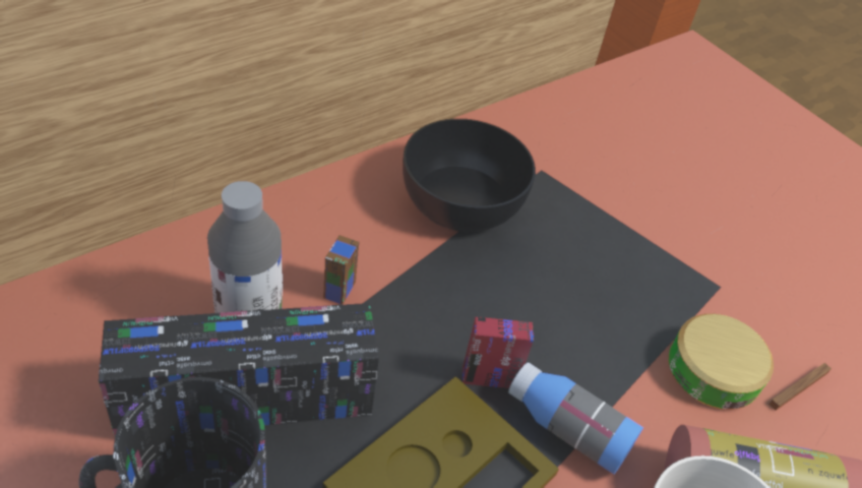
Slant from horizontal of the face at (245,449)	89°
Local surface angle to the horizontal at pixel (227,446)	89°
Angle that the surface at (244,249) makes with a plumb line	28°
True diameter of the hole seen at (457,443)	0.025 m
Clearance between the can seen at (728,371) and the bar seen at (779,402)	0.011 m
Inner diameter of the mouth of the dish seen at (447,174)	0.128 m
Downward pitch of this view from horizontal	46°
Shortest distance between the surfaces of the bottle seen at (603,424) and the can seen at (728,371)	0.079 m
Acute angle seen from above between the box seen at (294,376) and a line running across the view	10°
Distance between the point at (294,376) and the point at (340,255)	0.137 m
